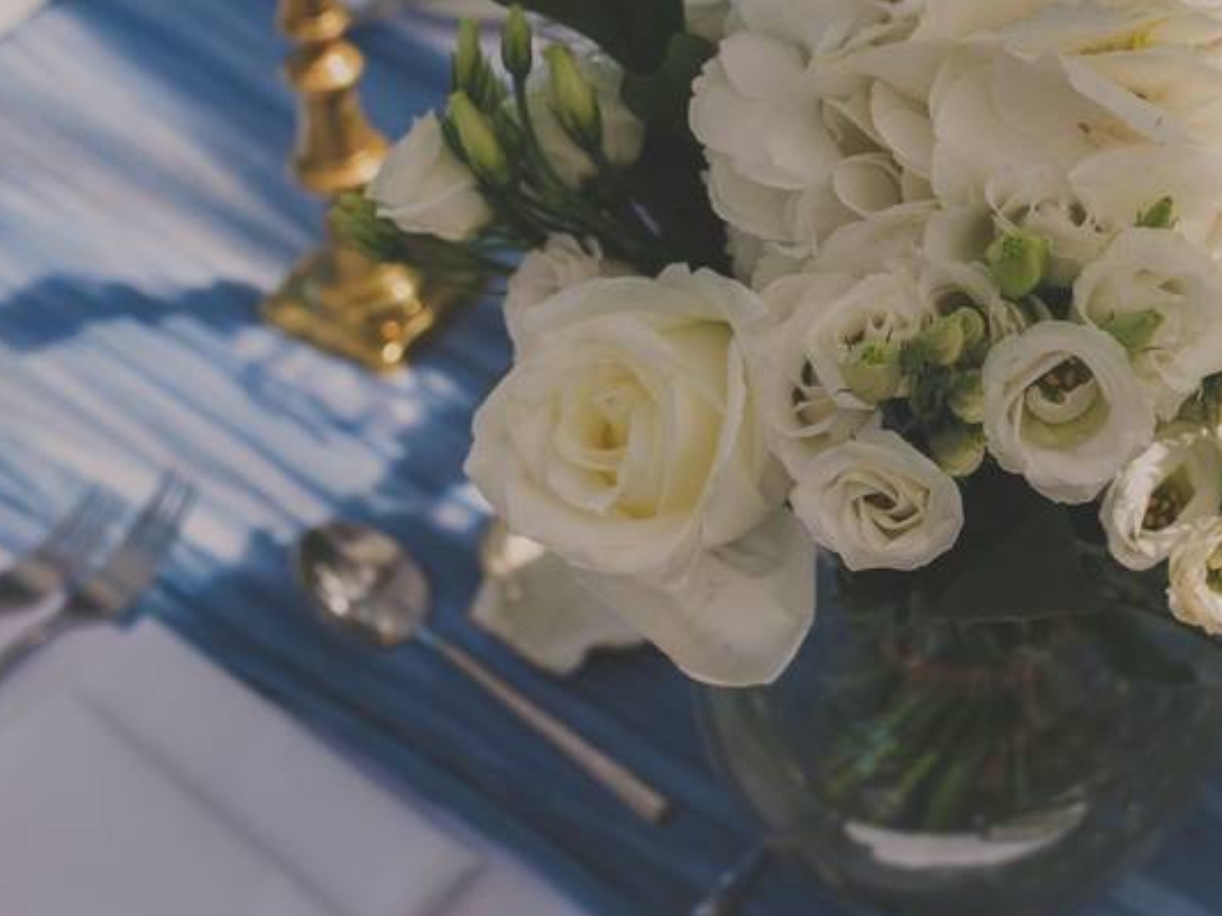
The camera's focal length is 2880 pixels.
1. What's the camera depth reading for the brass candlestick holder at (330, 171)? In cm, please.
93.5 centimeters.
